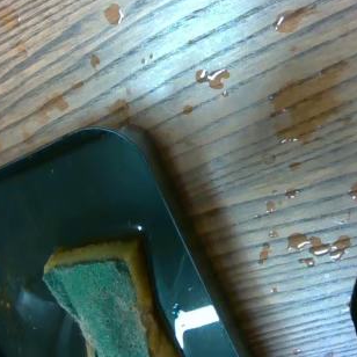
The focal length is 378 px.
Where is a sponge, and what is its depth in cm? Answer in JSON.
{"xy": [99, 299], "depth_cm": 20.5}
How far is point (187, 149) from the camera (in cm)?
20.5
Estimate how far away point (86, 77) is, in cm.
20.6
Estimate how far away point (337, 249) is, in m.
0.202
